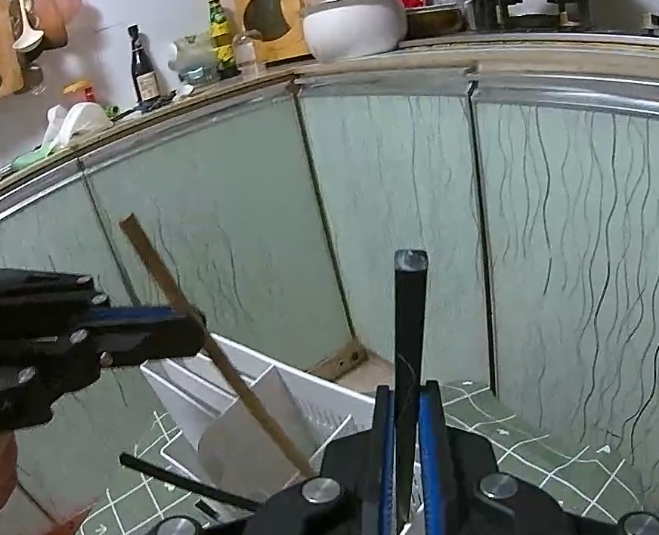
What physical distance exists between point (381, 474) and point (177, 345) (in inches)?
4.55

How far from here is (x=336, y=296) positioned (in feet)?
3.706

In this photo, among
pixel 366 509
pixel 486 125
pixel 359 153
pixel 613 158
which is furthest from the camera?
pixel 359 153

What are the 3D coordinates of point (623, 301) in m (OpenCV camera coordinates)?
(0.352, 0.038, 0.479)

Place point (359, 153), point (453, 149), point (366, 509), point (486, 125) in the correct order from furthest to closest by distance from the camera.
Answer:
point (359, 153) → point (453, 149) → point (486, 125) → point (366, 509)

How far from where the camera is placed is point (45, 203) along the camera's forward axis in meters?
0.701

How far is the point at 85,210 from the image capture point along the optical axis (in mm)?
748

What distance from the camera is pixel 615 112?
0.396 meters

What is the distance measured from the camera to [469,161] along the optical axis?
1.994 feet

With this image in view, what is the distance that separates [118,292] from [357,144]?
52.2 cm

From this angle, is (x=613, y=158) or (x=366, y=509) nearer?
(x=366, y=509)

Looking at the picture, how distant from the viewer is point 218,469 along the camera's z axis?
0.259m

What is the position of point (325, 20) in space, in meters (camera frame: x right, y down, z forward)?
(-0.020, -0.424, 0.722)

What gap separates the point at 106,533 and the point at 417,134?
2.194 ft

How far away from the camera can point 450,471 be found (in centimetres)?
8.3

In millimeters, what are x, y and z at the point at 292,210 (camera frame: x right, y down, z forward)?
(-80, -122, 993)

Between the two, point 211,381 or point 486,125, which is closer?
point 211,381

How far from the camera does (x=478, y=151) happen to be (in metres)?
0.586

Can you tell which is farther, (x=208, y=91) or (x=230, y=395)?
(x=208, y=91)

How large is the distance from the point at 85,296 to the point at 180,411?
0.475 feet

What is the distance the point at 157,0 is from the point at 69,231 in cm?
84.1

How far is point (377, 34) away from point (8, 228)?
2.352 ft

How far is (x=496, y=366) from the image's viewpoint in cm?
74.6
